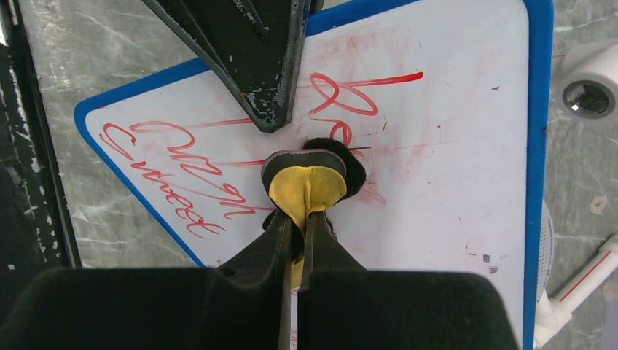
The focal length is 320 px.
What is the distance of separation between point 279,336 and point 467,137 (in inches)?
3.91

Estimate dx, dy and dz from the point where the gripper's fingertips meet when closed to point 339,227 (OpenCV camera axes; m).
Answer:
(0.019, 0.009, 0.015)

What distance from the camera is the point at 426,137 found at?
4.89 inches

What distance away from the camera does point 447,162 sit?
129 mm

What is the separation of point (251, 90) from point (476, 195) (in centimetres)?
10.4

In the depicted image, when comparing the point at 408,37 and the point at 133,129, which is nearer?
the point at 408,37

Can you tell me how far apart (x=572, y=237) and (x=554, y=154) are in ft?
0.469

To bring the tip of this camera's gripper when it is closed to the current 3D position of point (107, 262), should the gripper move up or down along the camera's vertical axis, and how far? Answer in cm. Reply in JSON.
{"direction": "down", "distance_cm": 5.1}

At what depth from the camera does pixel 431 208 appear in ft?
0.475

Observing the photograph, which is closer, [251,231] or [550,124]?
[251,231]

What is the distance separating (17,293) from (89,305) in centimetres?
28.7

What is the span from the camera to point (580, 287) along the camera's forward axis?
44.8 centimetres

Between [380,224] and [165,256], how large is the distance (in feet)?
0.634

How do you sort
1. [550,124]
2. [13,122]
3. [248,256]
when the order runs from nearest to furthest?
1. [248,256]
2. [13,122]
3. [550,124]

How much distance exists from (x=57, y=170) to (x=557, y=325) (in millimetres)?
593

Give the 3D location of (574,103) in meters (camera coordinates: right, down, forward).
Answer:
(0.167, -0.045, 0.201)

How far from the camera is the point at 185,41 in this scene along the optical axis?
107 millimetres

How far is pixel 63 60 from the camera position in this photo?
21.4 centimetres

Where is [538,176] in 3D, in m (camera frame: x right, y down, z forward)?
(0.090, 0.001, 0.125)

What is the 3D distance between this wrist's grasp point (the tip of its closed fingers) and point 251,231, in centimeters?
5.2

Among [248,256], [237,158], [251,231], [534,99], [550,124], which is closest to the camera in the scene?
[248,256]

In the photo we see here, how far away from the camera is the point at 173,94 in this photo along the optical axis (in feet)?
0.457

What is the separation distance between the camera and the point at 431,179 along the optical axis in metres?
0.135

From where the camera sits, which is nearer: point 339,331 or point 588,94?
point 339,331

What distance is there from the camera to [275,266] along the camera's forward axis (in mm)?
79

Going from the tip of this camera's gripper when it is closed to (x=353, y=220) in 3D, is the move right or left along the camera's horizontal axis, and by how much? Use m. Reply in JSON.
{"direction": "right", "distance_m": 0.025}

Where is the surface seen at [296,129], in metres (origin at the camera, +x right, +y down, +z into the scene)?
(-0.007, -0.019, 0.134)
